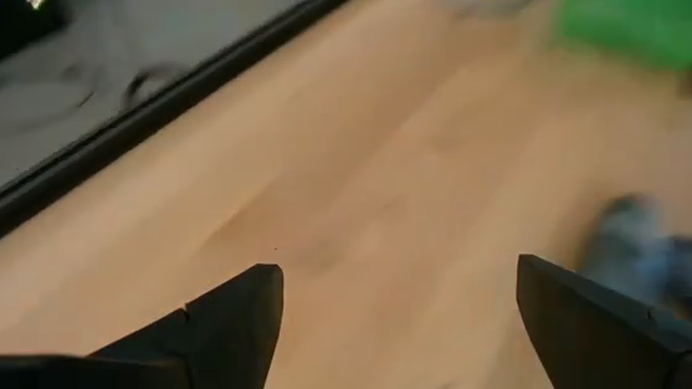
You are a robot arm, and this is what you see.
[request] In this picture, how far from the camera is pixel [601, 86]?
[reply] 36.3 centimeters
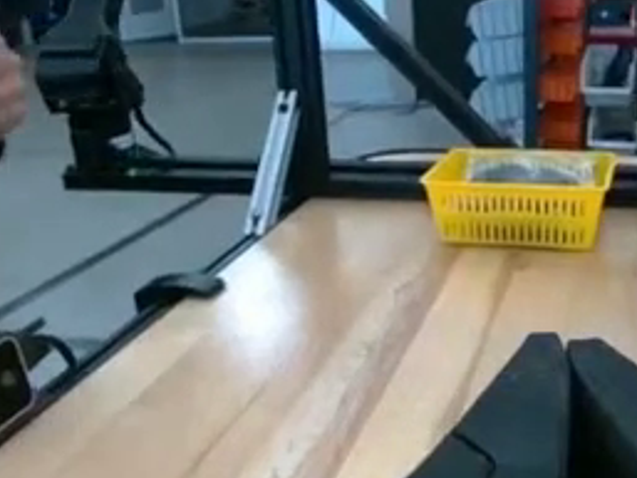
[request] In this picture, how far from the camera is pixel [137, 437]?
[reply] 45.5 centimeters
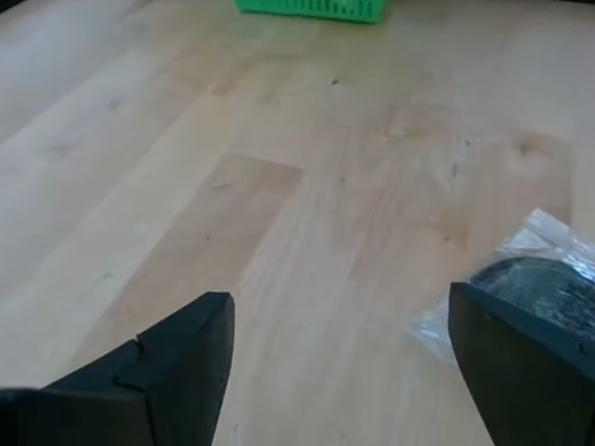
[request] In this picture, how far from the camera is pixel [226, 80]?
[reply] 31.0 centimeters
